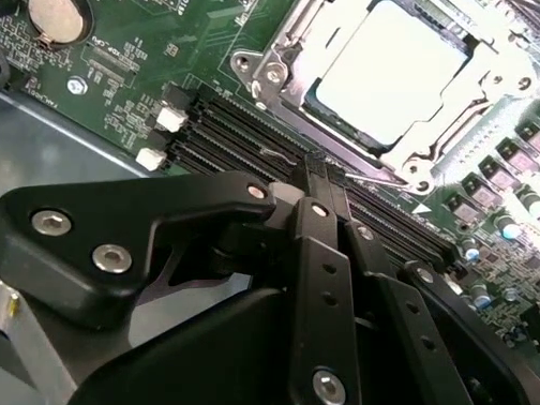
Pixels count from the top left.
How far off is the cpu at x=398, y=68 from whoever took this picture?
about 15.4 cm
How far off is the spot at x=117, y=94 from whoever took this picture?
about 17.8 cm
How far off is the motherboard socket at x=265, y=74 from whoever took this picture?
about 16.4 cm
